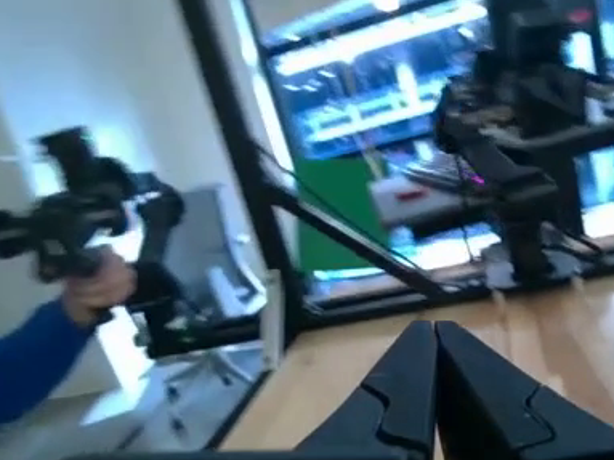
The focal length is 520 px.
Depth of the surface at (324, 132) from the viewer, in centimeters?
389.5 cm

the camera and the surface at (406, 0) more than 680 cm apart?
nope

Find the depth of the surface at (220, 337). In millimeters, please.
897 mm

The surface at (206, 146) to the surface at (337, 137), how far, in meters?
0.937 m

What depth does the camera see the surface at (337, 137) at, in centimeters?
387.1 cm

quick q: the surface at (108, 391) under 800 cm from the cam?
yep

